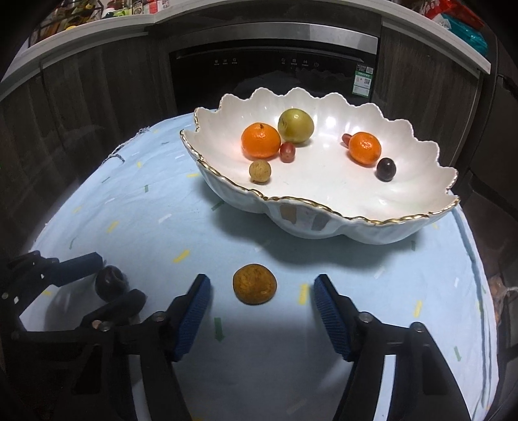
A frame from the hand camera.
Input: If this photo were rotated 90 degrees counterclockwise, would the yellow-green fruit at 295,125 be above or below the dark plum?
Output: above
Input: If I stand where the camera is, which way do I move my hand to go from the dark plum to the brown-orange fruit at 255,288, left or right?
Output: right
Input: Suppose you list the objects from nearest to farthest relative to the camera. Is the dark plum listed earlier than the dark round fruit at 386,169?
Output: yes
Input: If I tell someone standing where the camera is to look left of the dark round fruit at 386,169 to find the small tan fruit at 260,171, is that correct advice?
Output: yes
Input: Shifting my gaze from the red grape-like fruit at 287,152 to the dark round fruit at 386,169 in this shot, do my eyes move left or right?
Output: right
